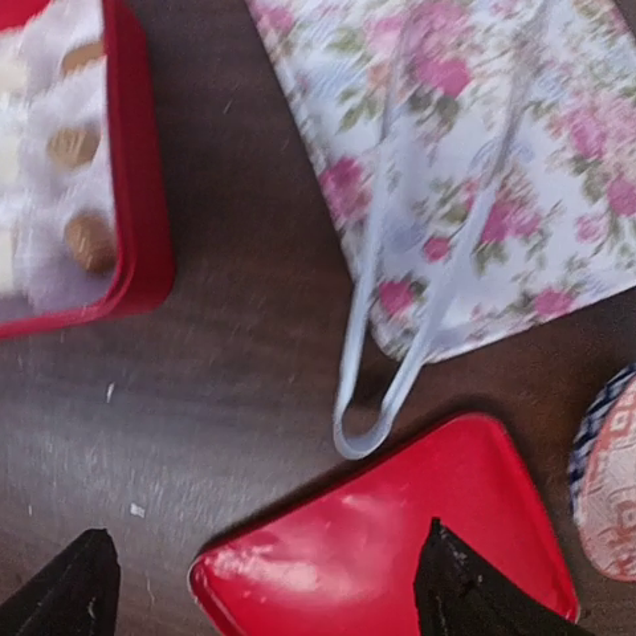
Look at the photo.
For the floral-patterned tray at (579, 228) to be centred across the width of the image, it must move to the left.
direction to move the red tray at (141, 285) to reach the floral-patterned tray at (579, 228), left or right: right
